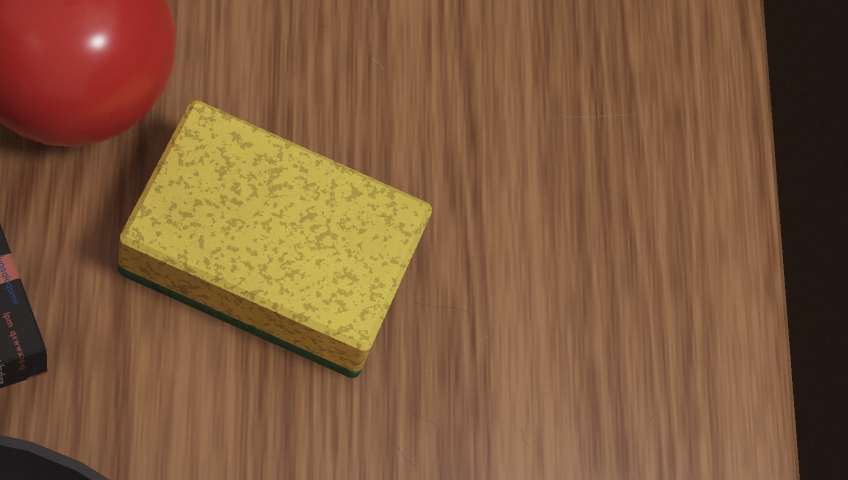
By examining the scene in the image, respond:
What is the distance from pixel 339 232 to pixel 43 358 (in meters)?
0.102

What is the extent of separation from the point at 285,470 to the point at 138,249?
85mm

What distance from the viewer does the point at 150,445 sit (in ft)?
2.063

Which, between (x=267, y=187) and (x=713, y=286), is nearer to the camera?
(x=267, y=187)

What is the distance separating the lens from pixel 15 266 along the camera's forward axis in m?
0.619

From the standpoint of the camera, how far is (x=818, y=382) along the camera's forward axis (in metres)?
1.042

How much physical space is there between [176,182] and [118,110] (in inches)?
1.16

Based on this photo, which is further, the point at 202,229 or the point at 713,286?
the point at 713,286

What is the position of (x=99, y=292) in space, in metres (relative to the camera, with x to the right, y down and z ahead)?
(-0.107, 0.017, 0.645)

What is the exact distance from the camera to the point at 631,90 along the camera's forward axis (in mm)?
707

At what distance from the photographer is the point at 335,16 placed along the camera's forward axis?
0.699m

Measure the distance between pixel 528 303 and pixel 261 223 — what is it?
0.326 ft

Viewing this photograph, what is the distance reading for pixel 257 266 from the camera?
62.5 centimetres

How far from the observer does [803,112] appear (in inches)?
42.96

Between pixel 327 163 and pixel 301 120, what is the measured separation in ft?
0.142

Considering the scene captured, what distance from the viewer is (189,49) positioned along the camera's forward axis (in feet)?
2.246

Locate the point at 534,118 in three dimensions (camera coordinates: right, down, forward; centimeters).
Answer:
(3.9, -4.3, 69.7)

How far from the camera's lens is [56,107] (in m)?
0.618

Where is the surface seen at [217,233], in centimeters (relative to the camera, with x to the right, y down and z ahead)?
(-6.6, -0.2, 62.7)

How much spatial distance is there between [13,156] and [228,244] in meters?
0.087
